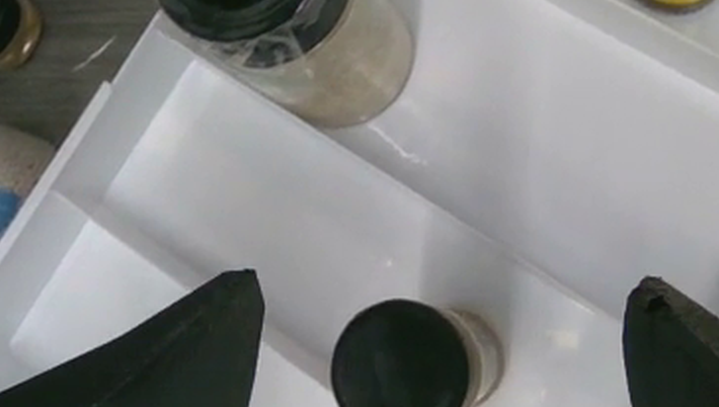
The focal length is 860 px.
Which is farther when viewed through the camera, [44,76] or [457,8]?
[44,76]

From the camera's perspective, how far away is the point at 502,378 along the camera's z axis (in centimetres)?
33.7

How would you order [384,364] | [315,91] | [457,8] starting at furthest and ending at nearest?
[457,8] > [315,91] > [384,364]

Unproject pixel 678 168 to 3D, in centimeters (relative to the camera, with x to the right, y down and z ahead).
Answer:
(12.8, -1.4, 33.0)

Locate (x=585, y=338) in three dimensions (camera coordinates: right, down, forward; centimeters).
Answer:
(9.0, 5.4, 33.1)

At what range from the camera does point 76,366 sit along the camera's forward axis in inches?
4.14

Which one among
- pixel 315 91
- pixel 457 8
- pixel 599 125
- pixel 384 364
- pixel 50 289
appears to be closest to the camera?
pixel 384 364

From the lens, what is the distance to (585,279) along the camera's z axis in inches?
13.18

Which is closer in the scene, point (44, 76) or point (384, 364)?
point (384, 364)

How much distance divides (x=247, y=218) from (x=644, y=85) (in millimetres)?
178

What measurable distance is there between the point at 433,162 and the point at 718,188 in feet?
0.380

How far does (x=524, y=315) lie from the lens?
13.35 inches

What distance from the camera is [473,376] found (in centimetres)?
25.5

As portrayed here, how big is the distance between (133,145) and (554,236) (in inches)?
7.59

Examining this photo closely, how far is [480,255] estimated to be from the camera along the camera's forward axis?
1.142 ft

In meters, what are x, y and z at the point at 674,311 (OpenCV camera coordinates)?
(0.045, 0.015, 0.118)

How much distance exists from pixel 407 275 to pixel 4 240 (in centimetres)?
16.7

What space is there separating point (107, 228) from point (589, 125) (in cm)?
21.1

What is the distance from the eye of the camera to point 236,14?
27.1cm

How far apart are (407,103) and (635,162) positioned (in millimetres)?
99

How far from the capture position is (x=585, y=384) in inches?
12.94

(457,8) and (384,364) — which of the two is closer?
(384,364)

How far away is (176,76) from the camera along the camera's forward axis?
394mm
